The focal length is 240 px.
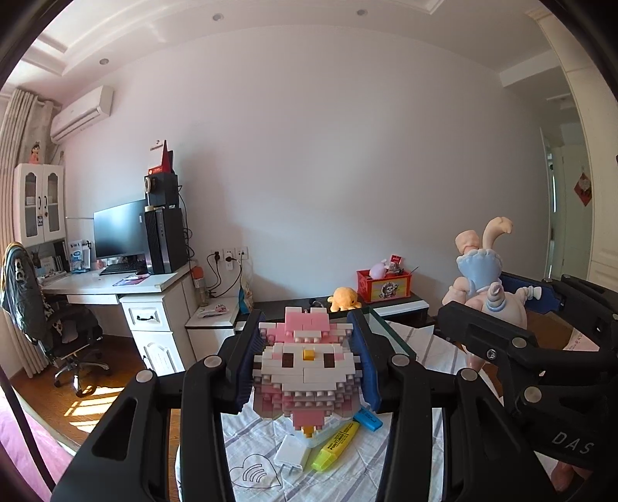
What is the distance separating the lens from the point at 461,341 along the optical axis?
90 millimetres

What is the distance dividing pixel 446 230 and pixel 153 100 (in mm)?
2550

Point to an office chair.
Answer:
[46,320]

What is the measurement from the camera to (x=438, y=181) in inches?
62.43

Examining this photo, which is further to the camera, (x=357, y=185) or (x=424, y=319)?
(x=357, y=185)

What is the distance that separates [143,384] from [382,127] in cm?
183.0

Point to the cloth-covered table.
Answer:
(348,475)

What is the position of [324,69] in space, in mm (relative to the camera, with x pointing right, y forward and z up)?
(152, 1371, 1370)

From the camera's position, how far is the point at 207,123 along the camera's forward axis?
137.6 cm

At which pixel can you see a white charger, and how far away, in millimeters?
[291,451], 235 millimeters

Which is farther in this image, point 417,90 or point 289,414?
point 417,90

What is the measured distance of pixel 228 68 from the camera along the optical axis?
1.303 metres

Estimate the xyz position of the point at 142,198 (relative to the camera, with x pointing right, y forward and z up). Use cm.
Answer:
(-117.7, 141.2, 40.6)

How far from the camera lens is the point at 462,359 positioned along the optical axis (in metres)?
0.386

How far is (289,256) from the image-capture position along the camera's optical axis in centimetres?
158.0

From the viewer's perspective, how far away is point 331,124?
145.6 centimetres

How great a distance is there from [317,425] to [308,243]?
4.951ft

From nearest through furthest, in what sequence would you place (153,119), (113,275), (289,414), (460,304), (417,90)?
(289,414), (460,304), (113,275), (153,119), (417,90)

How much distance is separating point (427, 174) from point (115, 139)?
2506 millimetres

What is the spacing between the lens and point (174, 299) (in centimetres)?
112.5
